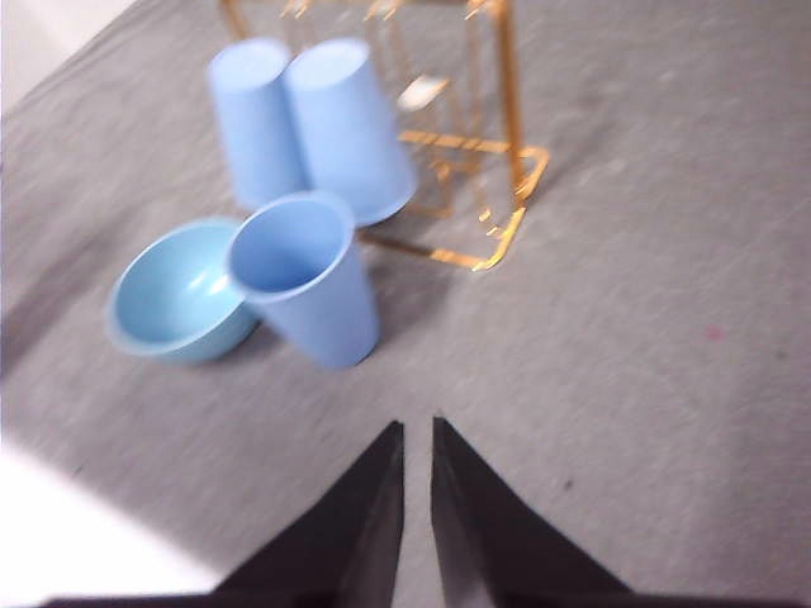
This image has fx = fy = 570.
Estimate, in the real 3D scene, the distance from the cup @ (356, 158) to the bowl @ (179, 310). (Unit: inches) 7.8 inches
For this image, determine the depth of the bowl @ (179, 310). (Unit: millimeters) 468 millimeters
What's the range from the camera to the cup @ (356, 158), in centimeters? 39.7 centimeters
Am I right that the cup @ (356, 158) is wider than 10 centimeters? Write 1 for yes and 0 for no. 0
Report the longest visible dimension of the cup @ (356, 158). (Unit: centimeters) 12.6 centimeters
